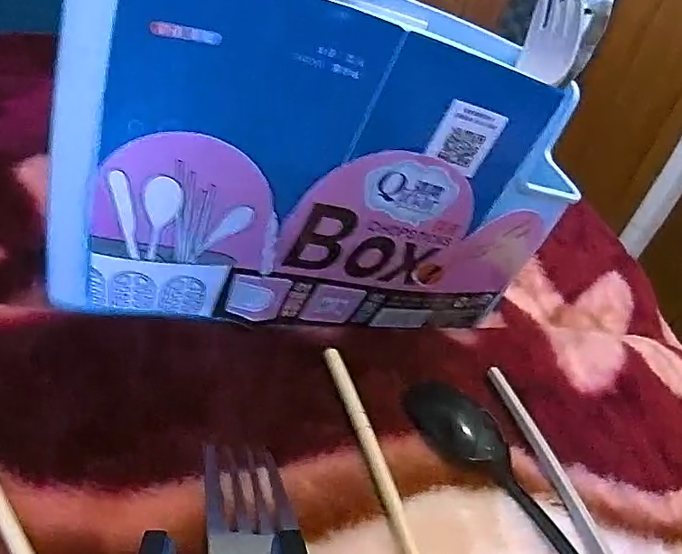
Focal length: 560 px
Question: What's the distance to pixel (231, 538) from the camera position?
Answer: approximately 12 centimeters

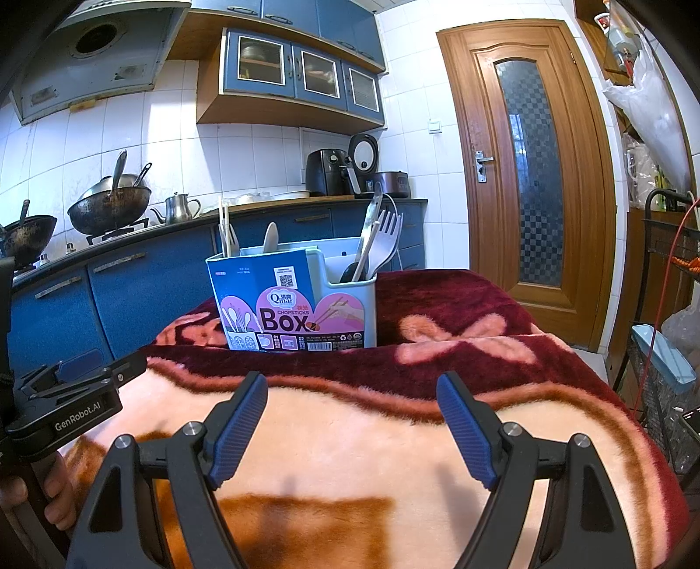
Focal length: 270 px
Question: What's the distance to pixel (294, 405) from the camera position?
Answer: approximately 20 centimeters

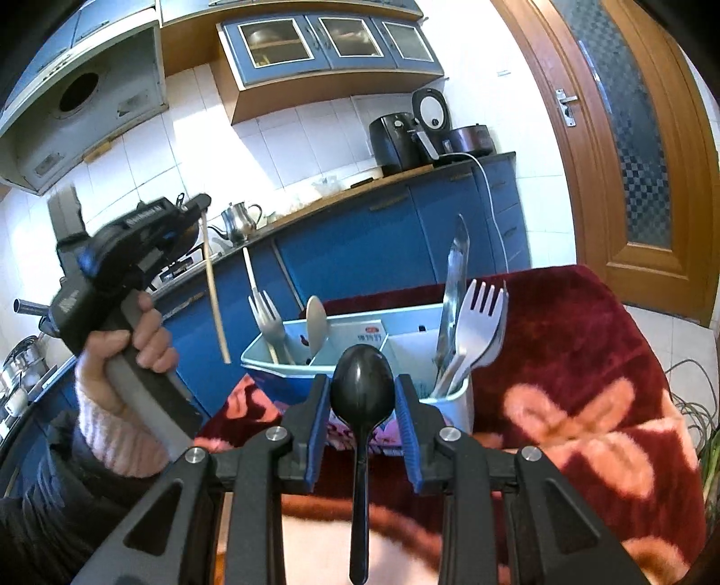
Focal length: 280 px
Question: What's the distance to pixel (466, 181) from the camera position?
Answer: approximately 95 centimeters

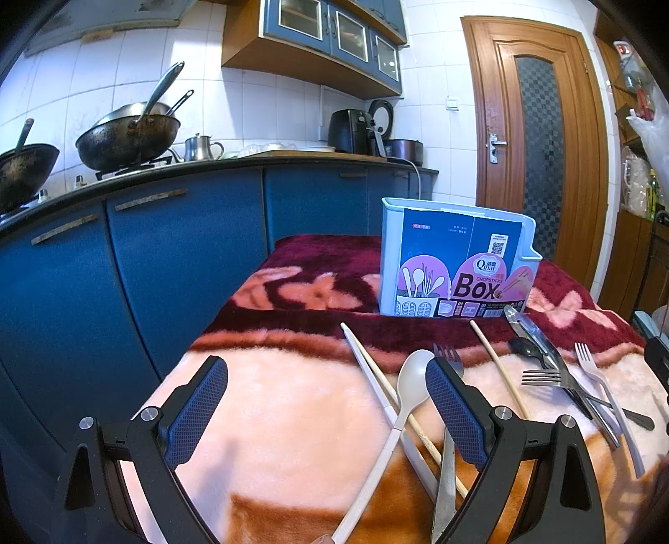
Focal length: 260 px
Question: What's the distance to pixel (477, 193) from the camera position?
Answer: approximately 126 centimeters

